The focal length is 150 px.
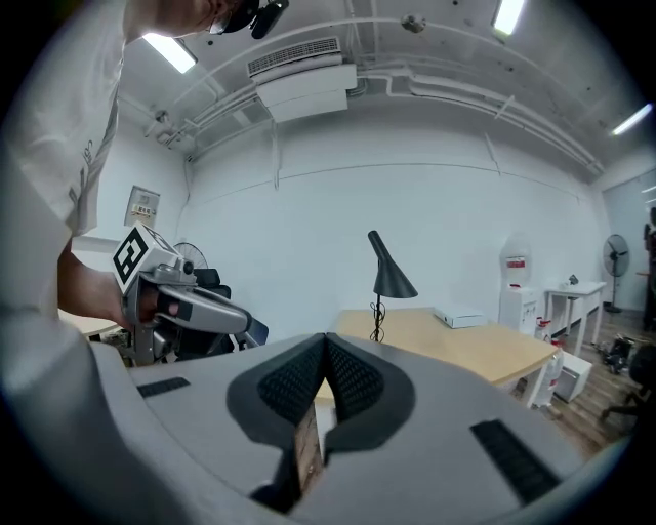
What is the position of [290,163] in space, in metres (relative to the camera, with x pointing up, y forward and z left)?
(1.125, 1.614, 0.450)

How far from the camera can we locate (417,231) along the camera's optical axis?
51.14 inches

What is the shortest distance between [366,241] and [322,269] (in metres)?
0.486

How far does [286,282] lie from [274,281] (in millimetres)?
145

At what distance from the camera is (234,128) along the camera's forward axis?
5.583 feet

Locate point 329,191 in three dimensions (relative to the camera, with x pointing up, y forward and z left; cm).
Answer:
(69.3, 149.0, -0.4)

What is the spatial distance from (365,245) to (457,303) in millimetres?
1045

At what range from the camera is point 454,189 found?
4.044ft

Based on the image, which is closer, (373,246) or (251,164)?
(373,246)

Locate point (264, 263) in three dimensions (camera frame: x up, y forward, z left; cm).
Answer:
(-3.6, 159.3, 69.0)

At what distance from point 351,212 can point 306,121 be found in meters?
1.468

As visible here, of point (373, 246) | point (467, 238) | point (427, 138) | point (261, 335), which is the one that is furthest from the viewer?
point (427, 138)

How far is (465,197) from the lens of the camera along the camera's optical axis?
3.949 ft

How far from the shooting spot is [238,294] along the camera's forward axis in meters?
1.650

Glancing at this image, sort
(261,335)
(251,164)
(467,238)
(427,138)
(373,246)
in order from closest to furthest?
(373,246) < (261,335) < (467,238) < (427,138) < (251,164)

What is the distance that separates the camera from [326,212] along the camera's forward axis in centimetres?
148.4

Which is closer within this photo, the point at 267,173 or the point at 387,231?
the point at 387,231

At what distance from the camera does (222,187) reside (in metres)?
1.808

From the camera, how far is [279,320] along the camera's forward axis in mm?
1525

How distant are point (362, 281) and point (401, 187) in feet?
3.246

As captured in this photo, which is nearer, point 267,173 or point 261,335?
point 261,335

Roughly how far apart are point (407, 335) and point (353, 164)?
1.588 m

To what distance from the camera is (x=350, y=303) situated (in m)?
1.392
